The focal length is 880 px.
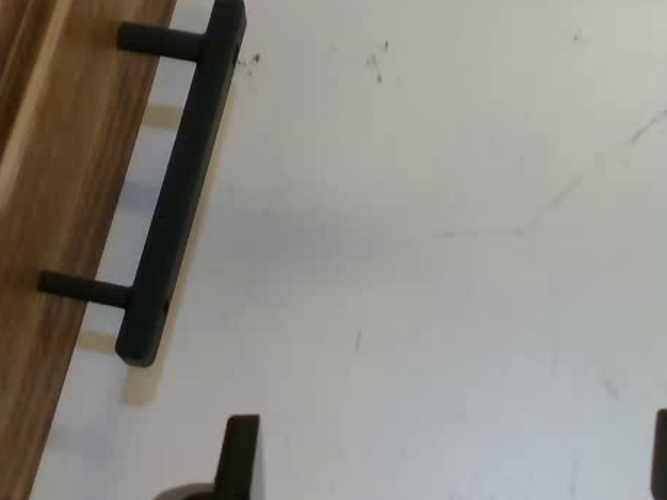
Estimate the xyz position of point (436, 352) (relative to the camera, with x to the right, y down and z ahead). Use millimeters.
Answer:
(49, 49, 419)

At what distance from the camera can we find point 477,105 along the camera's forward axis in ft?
1.53

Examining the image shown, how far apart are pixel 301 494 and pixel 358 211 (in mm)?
144

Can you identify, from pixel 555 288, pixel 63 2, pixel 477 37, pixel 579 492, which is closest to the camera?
pixel 63 2

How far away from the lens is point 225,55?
0.40 meters

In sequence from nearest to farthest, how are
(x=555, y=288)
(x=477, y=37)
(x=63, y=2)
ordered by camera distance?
1. (x=63, y=2)
2. (x=555, y=288)
3. (x=477, y=37)

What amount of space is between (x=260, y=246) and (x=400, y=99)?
10.9 centimetres

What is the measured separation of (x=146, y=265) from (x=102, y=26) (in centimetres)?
11.1

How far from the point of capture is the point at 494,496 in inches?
15.48

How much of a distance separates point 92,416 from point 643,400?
256 millimetres

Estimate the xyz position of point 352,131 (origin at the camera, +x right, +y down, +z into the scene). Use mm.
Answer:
(10, -62, 465)

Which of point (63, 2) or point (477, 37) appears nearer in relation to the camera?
point (63, 2)

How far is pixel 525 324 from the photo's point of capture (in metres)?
0.42

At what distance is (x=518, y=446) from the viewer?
1.316ft

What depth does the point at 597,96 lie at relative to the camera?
46.6 cm

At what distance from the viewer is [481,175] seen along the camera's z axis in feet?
1.49

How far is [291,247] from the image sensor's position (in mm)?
443

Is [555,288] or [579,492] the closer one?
[579,492]

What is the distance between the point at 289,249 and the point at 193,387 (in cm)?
8.4

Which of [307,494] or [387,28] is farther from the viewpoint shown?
[387,28]

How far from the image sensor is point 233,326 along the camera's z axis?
42.9cm

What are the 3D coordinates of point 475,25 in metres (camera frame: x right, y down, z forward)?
(0.076, -0.121, 0.485)

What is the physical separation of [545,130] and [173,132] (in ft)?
0.64
